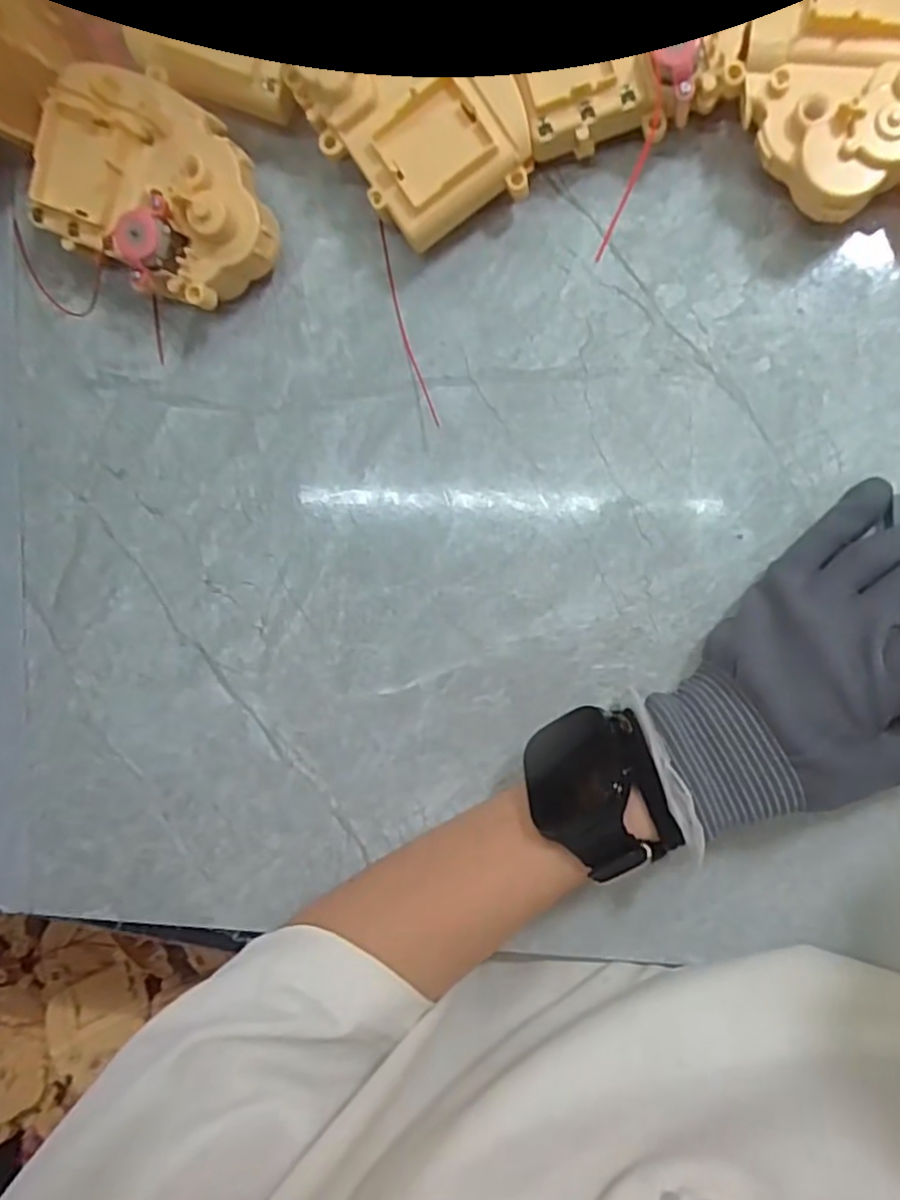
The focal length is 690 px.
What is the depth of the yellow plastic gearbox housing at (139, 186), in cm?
28.8
